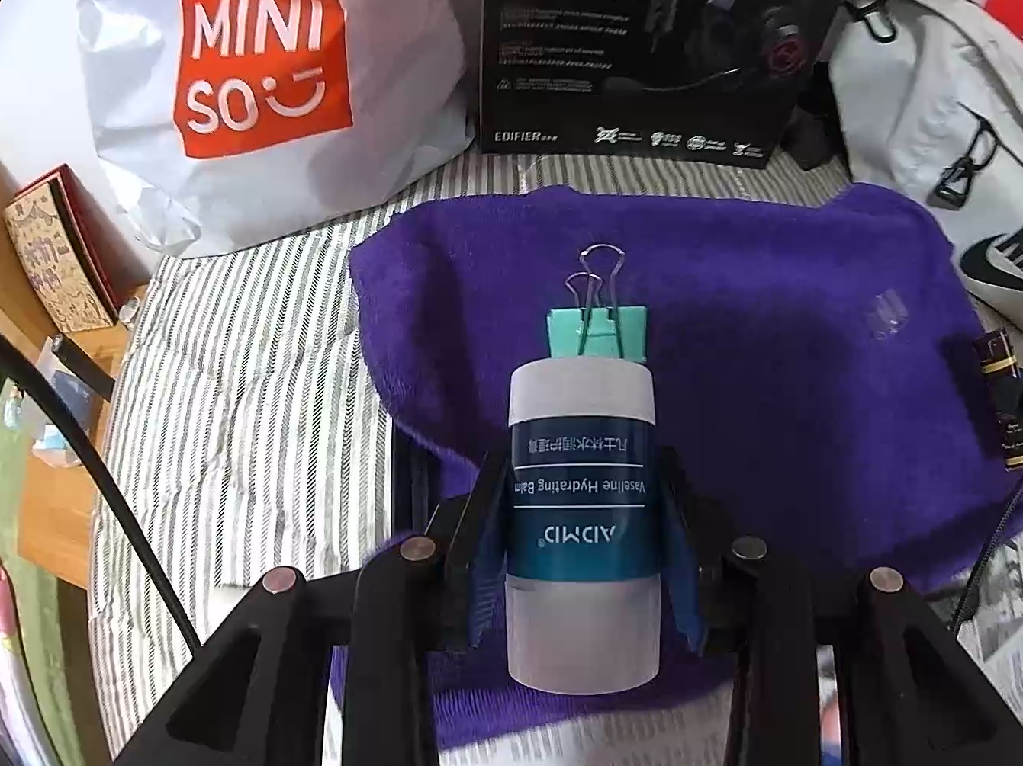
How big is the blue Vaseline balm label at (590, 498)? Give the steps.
True size ≈ 3.0 cm
Endpoints: (511, 498), (657, 498)
Size in pixels = 657 - 511 = 146 px
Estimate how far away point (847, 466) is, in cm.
19.5
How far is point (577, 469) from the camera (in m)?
0.089
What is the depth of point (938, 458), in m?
0.200
